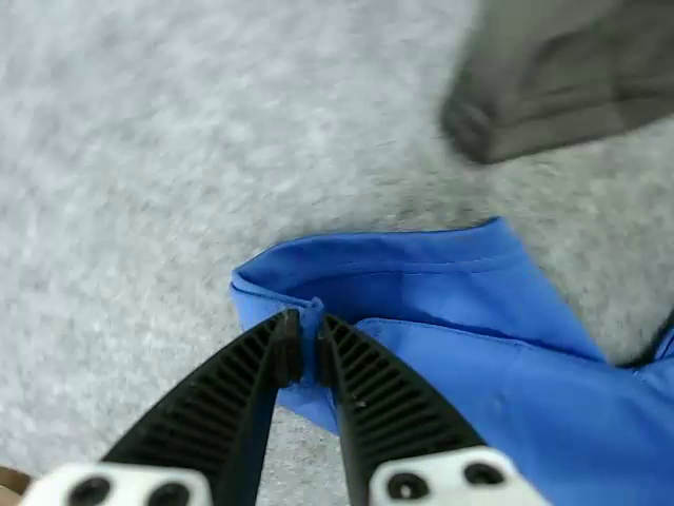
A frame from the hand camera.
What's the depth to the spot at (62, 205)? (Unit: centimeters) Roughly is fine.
16 cm
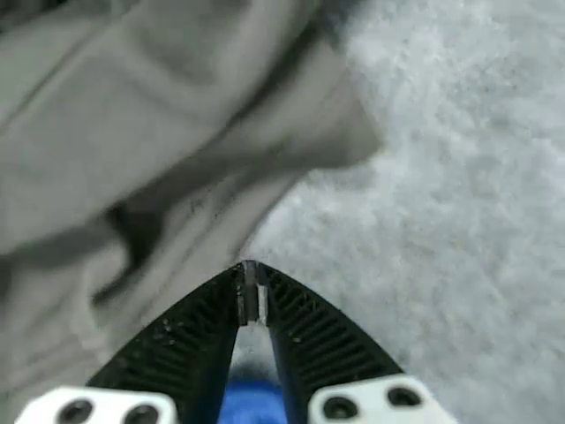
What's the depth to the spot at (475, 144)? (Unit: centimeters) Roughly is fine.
12 cm
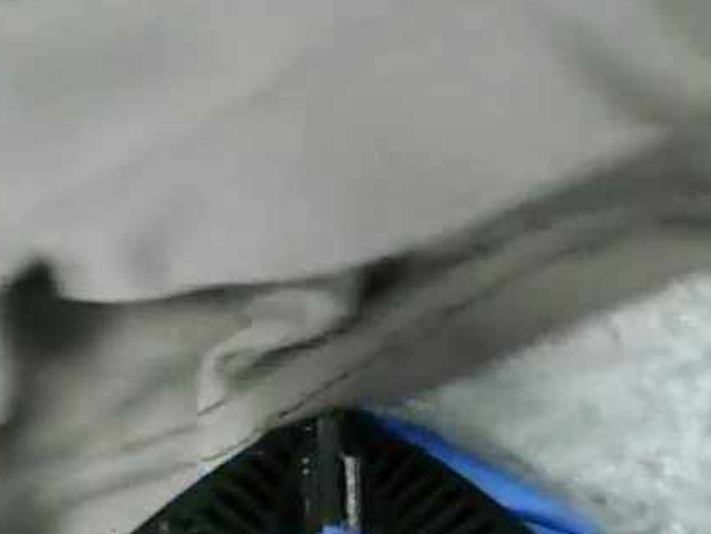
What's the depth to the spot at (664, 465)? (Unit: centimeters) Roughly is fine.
13 cm
